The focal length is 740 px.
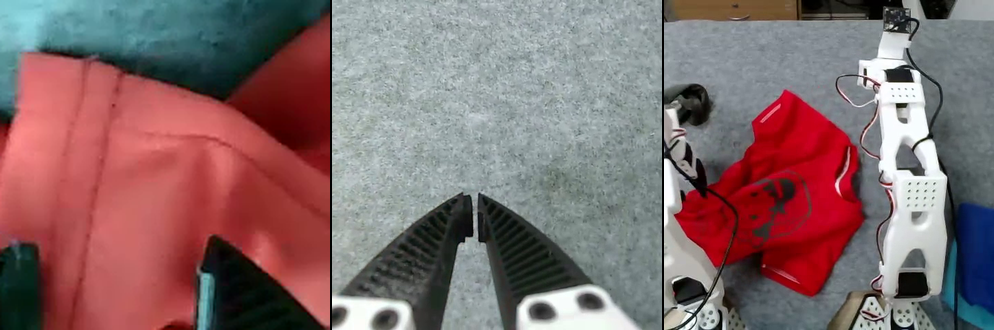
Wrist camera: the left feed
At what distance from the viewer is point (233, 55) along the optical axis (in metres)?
0.155

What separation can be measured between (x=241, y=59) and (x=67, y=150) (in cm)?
4.3

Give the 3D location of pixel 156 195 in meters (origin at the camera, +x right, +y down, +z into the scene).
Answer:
(-0.002, 0.006, 0.140)

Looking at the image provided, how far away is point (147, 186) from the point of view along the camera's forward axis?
0.140 m

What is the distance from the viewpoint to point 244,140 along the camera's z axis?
0.442ft

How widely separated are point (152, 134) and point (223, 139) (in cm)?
1.4

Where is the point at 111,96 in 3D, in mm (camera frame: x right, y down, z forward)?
(-10, -13, 139)

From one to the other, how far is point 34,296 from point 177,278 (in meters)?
0.033

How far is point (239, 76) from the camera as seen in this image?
6.28 inches

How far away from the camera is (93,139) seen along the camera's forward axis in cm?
13.9

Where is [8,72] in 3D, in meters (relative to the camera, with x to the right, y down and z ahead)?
(-0.031, -0.019, 0.145)

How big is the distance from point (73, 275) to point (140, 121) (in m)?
0.032

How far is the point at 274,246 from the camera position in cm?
13.9

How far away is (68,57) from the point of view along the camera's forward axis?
0.476 feet

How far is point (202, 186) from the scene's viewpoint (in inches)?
5.41

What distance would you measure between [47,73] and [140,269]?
4.1cm

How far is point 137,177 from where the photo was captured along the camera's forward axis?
0.141m

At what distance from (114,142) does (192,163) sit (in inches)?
0.61
